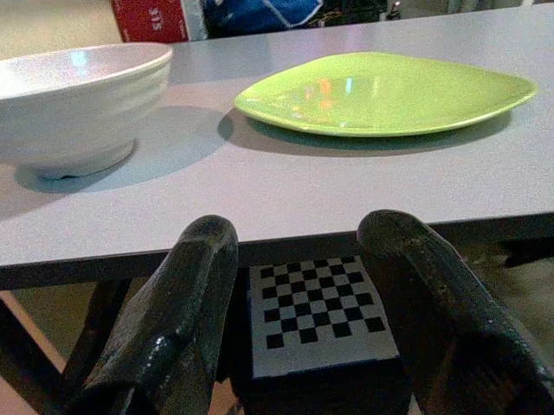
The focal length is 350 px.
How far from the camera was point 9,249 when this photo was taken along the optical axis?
197 millimetres

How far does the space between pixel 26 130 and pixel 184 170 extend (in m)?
0.096

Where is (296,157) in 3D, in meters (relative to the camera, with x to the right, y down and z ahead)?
(0.014, -0.033, 0.253)

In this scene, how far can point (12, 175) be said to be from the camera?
281 millimetres

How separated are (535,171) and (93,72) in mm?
343

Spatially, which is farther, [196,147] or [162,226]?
[196,147]

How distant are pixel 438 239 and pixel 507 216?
0.134m

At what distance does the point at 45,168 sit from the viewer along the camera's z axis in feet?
0.790

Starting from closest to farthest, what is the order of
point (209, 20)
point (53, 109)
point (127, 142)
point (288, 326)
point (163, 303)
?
point (163, 303) → point (53, 109) → point (127, 142) → point (288, 326) → point (209, 20)

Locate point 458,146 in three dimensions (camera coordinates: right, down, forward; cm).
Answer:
(12.5, -3.9, 24.1)

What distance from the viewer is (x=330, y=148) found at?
259 mm

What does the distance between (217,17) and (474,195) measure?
81.8cm

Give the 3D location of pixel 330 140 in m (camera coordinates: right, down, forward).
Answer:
(0.041, -0.048, 0.270)

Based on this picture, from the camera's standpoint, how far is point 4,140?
202mm

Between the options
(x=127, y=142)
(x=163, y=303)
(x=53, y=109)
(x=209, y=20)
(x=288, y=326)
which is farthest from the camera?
(x=209, y=20)

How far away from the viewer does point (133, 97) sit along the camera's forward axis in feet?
0.739

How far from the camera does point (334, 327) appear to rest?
590 mm

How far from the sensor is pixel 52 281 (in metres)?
0.194

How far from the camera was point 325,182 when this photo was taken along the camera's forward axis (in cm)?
22.1

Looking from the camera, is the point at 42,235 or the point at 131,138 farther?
the point at 131,138

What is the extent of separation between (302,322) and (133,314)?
0.582 m

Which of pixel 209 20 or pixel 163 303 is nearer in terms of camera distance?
pixel 163 303

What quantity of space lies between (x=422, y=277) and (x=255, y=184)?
16.8 centimetres
